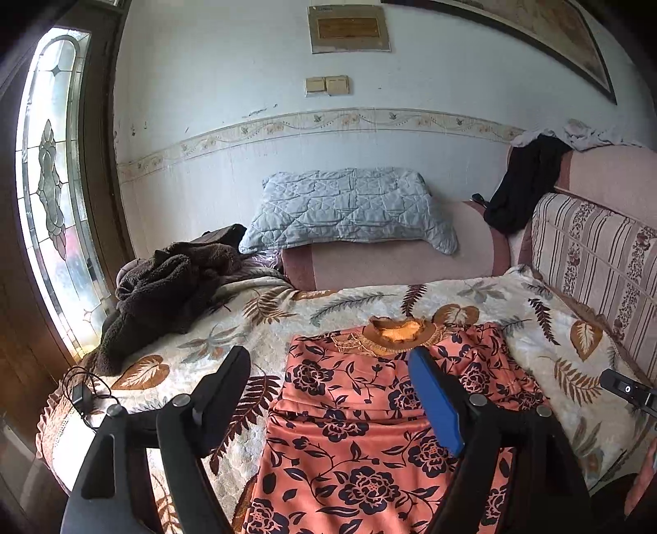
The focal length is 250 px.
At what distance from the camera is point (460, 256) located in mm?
726

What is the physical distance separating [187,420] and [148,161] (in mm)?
1296

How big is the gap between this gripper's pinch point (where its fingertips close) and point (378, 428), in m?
0.249

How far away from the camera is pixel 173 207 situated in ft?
3.198

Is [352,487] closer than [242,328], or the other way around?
[352,487]

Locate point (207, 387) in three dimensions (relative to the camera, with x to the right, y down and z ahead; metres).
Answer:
(-0.044, 0.039, 0.080)

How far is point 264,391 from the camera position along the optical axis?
0.403m

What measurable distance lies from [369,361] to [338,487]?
9.31 inches

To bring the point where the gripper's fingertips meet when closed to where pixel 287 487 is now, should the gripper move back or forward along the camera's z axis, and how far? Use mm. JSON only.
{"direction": "forward", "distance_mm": 103}

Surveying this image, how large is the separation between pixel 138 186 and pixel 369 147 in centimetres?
109.7

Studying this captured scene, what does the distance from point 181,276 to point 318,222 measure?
0.398m

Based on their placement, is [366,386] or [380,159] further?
[380,159]

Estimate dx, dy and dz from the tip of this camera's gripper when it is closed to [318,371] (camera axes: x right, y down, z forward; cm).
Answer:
(-1.6, 11.7, 28.3)

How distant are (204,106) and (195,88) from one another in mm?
116

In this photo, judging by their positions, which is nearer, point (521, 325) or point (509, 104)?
point (521, 325)

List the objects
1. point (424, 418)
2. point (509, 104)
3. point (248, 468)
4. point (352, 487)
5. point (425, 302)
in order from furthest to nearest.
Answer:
point (509, 104)
point (425, 302)
point (424, 418)
point (248, 468)
point (352, 487)

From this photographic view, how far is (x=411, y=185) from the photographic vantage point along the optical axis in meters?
0.727

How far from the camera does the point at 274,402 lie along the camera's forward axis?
364mm

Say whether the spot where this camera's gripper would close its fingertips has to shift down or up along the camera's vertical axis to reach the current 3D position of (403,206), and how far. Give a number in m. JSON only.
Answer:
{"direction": "up", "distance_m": 0.247}

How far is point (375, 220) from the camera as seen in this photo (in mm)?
656

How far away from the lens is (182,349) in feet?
1.626

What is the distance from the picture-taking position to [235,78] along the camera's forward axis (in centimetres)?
73.4

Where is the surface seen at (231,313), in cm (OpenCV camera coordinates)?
(-25.3, 8.0, 62.9)

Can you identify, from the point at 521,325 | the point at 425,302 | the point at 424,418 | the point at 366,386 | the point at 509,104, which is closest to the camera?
the point at 424,418

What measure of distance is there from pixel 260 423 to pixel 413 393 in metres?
0.241

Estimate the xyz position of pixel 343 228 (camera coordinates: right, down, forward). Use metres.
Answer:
(0.041, -0.147, 0.667)

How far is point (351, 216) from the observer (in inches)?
25.95
